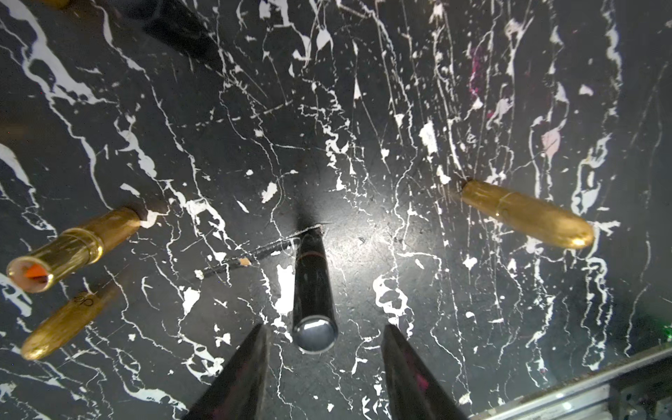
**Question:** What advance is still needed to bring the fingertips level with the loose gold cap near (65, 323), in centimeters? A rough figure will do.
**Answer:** 4 cm

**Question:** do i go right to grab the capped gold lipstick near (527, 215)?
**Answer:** yes

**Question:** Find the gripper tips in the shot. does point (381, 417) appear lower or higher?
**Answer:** lower

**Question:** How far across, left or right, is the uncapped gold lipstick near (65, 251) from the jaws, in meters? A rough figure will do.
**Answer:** left 0.12 m

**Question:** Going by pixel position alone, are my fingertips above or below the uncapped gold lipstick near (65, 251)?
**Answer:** below

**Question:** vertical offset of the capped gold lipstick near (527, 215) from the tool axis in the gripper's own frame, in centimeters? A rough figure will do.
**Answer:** up 3 cm

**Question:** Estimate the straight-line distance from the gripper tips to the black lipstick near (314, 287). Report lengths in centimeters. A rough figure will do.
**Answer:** 2 cm

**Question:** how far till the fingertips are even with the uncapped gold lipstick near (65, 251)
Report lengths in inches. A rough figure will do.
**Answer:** 1 in

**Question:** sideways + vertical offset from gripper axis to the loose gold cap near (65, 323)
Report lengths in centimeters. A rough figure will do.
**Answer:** left 17 cm / down 4 cm

